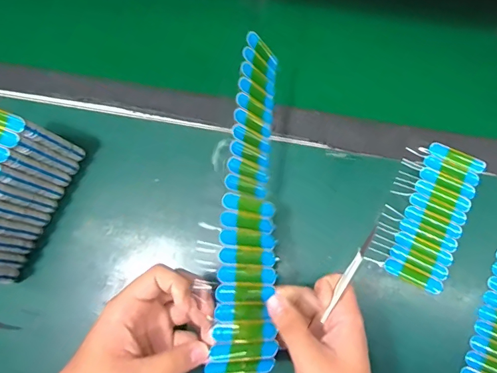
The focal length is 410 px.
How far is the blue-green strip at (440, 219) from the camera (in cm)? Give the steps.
Edges: (449, 147), (402, 279)
Physical size ≈ 15.1 cm
Size in the image = √((449 - 402)² + (279 - 147)²) = 140 px
Distance from the camera = focal length × physical size / size in the image = 410 × 15.1 / 140 = 44.2 cm
